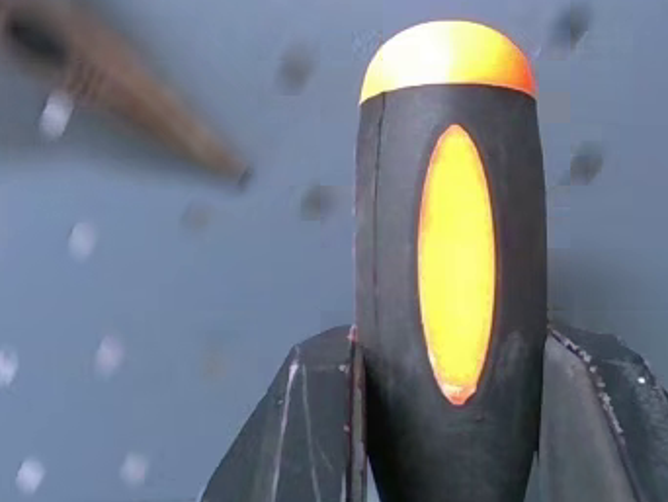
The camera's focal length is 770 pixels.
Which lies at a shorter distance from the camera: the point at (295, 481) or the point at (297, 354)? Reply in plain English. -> The point at (295, 481) is closer.
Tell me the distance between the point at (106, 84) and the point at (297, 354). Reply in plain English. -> It comes to 0.073 m.
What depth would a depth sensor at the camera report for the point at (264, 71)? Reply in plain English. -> It's roughly 0.143 m from the lens.
